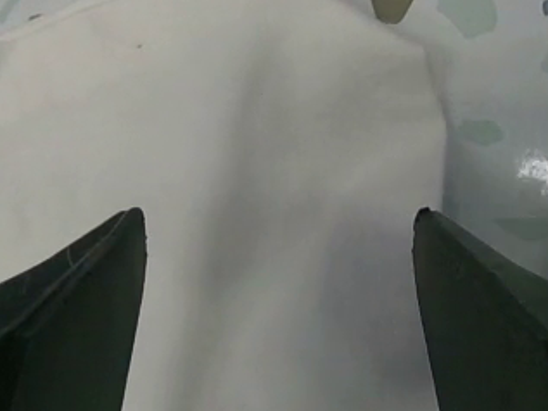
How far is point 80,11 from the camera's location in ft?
0.701

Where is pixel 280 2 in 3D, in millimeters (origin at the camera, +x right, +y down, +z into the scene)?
(2, -60, 197)

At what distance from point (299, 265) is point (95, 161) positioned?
72 millimetres

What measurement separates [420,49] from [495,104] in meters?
0.026

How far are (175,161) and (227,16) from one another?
47mm

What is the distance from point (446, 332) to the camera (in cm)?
12.1

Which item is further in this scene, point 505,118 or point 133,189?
point 133,189

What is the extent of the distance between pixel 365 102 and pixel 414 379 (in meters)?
0.079

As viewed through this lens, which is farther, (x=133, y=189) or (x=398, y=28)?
(x=133, y=189)

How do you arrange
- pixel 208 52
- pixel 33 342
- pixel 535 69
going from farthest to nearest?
pixel 208 52 → pixel 535 69 → pixel 33 342

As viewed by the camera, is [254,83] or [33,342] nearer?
[33,342]

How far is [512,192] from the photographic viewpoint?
7.29 inches

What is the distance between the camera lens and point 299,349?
20.1 cm

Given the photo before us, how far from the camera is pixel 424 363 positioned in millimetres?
193

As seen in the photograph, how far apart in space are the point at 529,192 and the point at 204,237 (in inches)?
3.69

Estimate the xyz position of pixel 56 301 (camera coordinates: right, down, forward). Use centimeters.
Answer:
(-3.0, 1.3, 9.4)

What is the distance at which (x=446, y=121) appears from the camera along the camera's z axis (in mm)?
188

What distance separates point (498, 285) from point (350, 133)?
10.1 centimetres

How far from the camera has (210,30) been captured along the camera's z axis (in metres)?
0.202

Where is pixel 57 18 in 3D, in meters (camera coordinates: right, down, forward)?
(-0.070, -0.061, 0.216)

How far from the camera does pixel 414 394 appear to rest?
0.194 metres

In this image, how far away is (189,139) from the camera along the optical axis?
206 mm

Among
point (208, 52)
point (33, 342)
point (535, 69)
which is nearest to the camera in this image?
point (33, 342)
